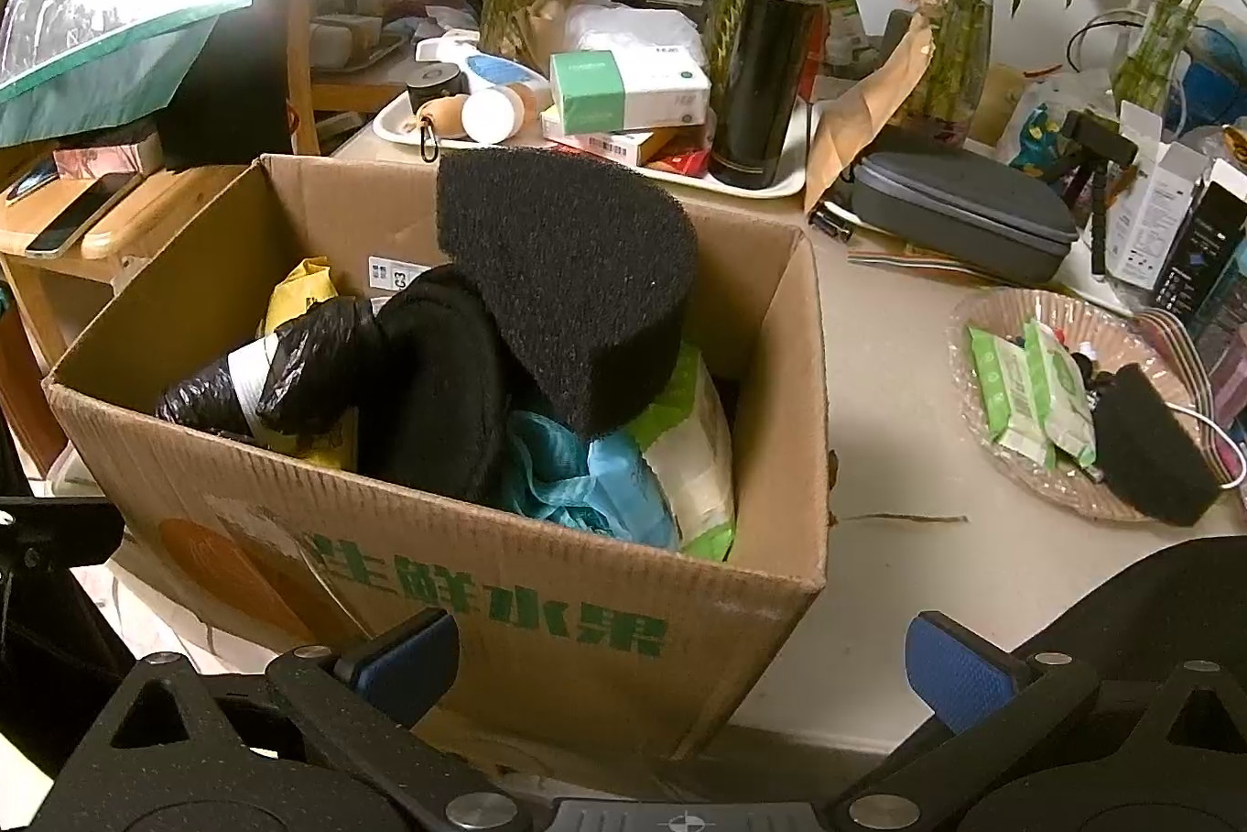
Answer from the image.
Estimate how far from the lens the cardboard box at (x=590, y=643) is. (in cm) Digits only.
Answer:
19.6
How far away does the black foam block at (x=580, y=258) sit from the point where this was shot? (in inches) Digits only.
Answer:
7.9
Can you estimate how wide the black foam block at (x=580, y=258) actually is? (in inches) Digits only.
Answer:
2.9
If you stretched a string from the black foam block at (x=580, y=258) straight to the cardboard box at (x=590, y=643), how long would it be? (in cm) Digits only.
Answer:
11.5
